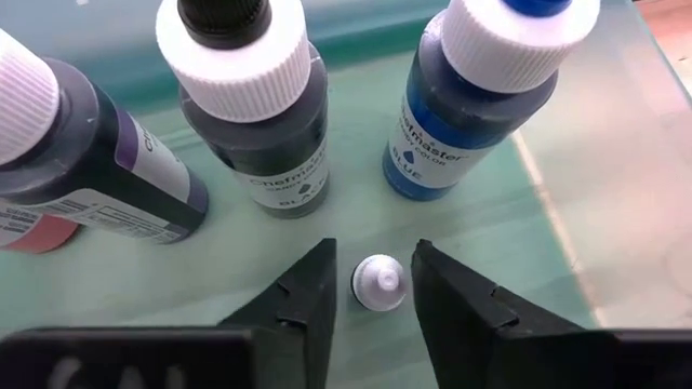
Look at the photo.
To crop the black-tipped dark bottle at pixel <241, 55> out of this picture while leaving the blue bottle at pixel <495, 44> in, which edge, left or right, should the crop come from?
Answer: Left.
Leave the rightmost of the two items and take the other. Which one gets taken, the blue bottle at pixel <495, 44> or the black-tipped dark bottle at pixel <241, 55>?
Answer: The black-tipped dark bottle.
